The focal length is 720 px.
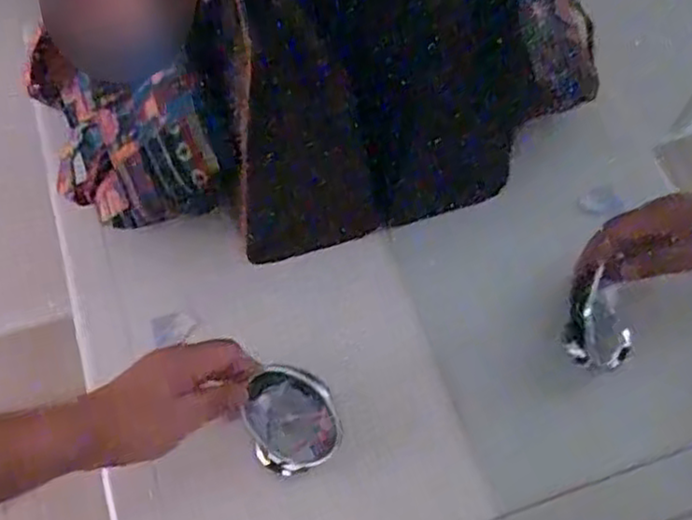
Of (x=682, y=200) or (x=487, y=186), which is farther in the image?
(x=487, y=186)

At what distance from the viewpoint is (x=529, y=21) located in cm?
65.5

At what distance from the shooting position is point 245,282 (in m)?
0.712

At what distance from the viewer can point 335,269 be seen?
28.62 inches

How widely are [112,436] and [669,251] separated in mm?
447

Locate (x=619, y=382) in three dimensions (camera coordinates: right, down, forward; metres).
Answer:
(0.235, 0.106, 0.622)

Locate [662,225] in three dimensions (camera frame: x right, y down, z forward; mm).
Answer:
(256, -28, 585)

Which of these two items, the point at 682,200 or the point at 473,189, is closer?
the point at 682,200

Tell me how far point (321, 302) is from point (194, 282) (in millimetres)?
129

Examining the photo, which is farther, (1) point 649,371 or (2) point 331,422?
(1) point 649,371

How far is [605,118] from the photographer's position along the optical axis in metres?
0.708

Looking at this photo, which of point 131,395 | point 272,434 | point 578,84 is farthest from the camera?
point 578,84

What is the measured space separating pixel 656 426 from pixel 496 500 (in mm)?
145

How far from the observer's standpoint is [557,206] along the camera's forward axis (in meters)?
0.741

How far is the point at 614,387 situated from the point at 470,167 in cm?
24.6

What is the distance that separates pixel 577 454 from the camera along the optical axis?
607 mm

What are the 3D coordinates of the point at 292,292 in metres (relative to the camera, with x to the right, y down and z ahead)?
(-0.053, 0.032, 0.728)

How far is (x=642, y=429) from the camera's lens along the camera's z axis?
23.56 inches

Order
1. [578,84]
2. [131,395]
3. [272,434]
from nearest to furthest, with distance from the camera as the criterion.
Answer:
1. [131,395]
2. [272,434]
3. [578,84]

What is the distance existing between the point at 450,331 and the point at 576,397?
0.173 m

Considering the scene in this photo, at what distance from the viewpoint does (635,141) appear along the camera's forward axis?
715mm

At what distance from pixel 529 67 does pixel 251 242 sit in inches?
12.20

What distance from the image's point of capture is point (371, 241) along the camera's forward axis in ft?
2.367
